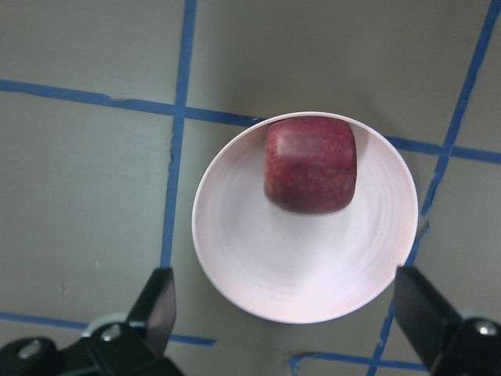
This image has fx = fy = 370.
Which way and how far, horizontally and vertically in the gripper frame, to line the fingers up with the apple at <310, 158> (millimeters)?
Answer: Right by 23mm; up by 38mm.
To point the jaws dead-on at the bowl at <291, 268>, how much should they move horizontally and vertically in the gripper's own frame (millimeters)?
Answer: Right by 19mm; down by 83mm.
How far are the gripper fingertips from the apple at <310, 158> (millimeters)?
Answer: About 113mm.
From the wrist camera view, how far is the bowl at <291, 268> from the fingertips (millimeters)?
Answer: roughly 210mm
